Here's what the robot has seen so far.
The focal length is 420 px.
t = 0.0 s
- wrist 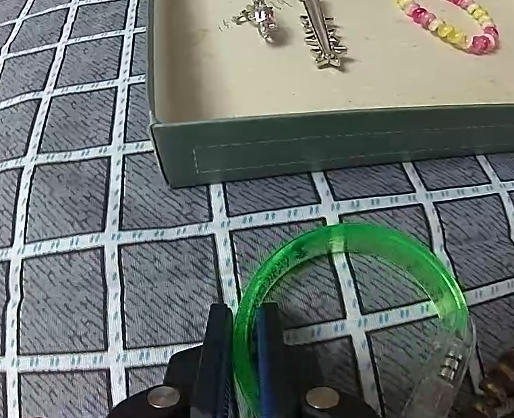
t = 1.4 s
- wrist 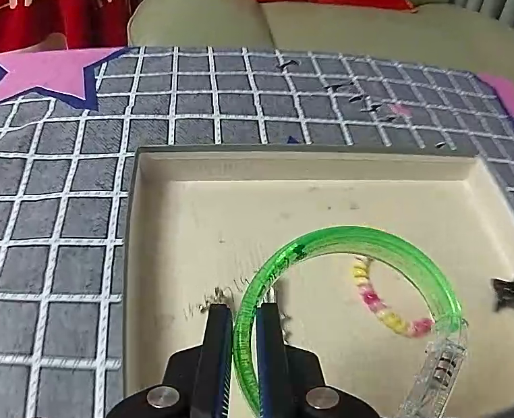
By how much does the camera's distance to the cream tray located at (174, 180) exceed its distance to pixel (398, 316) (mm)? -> Relative to the camera, the cream tray located at (174, 180) is deeper than pixel (398, 316) by 57 millimeters.
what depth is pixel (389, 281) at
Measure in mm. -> Along the camera's viewing axis, pixel (389, 281) is 268 millimeters out.
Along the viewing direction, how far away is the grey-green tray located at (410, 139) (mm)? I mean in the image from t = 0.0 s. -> The depth of the grey-green tray located at (410, 139) is 149 millimeters.
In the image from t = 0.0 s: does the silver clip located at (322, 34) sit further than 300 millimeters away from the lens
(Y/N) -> N
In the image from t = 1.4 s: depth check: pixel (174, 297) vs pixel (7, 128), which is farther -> Comparing how far pixel (174, 297) and pixel (7, 128) are from the camera, the farther is pixel (7, 128).
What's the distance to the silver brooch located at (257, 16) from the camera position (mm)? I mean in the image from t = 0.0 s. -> In camera coordinates, the silver brooch located at (257, 16) has a depth of 190 millimeters.
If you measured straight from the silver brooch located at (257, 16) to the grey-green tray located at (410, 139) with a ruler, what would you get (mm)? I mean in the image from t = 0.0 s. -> The actual distance between the silver brooch located at (257, 16) and the grey-green tray located at (410, 139) is close to 98 millimeters.
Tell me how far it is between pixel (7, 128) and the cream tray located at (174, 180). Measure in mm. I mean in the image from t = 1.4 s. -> The straight-line distance between pixel (7, 128) and the cream tray located at (174, 180) is 176 millimeters.
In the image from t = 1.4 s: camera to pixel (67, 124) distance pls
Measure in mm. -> From the lens, pixel (67, 124) is about 331 millimeters away.
